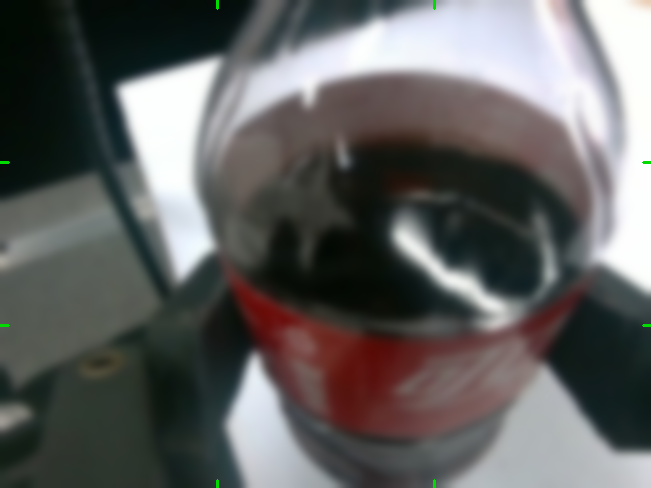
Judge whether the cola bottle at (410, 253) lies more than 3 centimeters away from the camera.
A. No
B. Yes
B
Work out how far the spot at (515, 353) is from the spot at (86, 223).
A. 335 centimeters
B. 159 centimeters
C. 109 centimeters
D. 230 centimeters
B
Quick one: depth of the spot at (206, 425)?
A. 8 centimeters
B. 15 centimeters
A
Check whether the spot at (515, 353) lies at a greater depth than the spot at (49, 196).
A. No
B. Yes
A
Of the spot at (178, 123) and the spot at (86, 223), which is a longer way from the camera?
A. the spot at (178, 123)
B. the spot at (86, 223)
B
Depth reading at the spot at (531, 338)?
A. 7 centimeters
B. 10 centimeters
A
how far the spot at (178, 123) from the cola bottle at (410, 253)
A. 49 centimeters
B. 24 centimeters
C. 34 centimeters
C
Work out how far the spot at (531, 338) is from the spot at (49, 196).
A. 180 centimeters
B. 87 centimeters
A
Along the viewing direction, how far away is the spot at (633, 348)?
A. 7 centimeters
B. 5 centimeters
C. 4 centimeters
A
